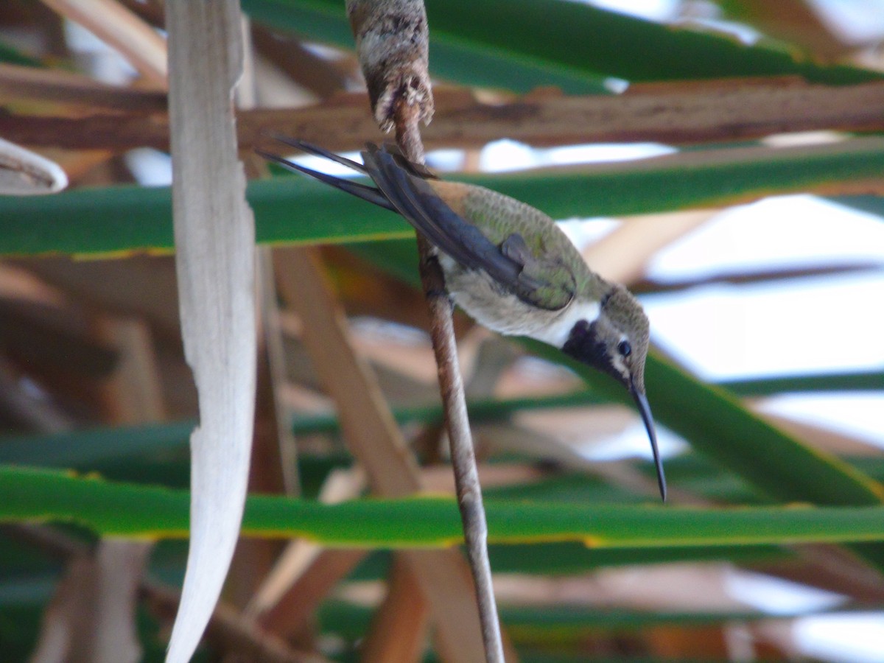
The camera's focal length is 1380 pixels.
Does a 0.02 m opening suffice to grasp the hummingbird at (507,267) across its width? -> No
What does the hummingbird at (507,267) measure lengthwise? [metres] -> 0.128
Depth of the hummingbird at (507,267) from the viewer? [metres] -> 0.331
